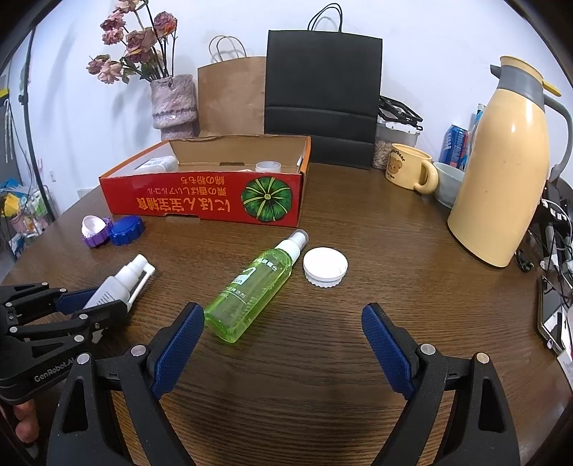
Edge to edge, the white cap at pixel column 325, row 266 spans 4.0 centimeters.
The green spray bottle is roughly 3.0 centimeters across.
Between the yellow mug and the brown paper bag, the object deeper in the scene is the brown paper bag.
